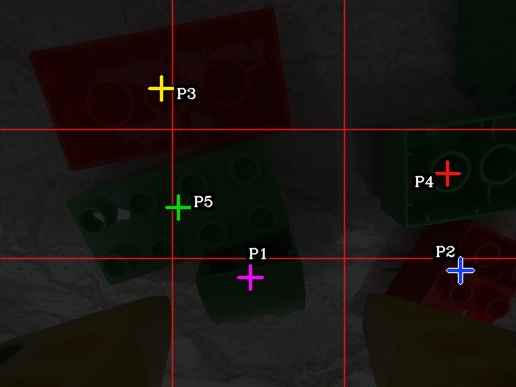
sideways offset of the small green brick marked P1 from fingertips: Left: 5 millimeters
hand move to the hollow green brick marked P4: Right: 59 millimeters; up: 34 millimeters; forward: 26 millimeters
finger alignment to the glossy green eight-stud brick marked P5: Left: 27 millimeters; up: 26 millimeters
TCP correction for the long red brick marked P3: Left: 30 millimeters; up: 60 millimeters
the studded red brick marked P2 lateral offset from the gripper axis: Right: 69 millimeters
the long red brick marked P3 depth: 88 millimeters
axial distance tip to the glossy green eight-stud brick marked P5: 17 millimeters
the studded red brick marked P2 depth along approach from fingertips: 20 millimeters
